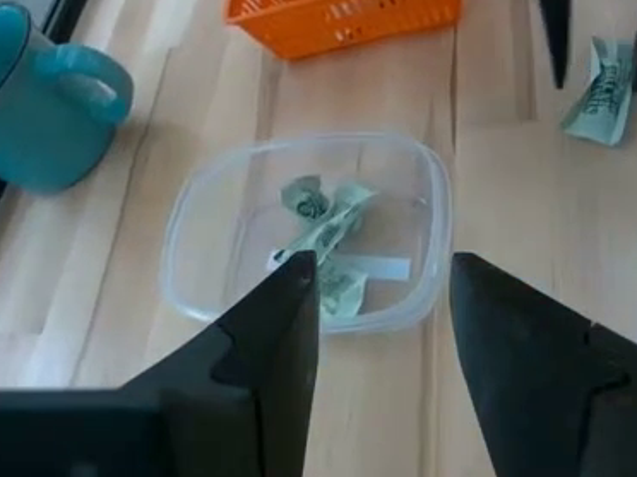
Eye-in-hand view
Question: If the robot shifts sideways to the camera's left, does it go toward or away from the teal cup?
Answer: toward

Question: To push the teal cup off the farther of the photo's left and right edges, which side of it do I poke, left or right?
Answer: left

